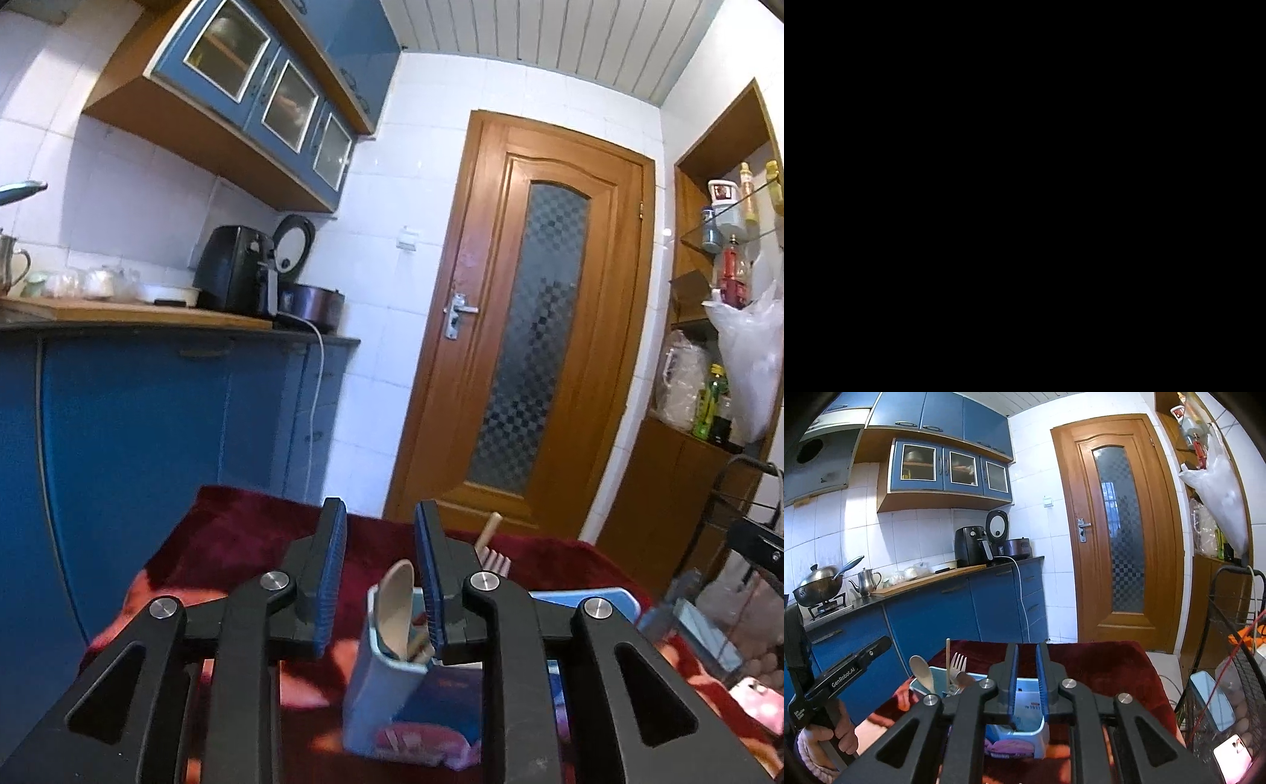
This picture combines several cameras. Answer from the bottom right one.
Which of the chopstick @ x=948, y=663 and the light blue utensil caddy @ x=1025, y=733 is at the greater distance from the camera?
the chopstick

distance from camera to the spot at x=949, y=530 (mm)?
1328 mm

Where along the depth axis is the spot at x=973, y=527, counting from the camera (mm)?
1161 mm

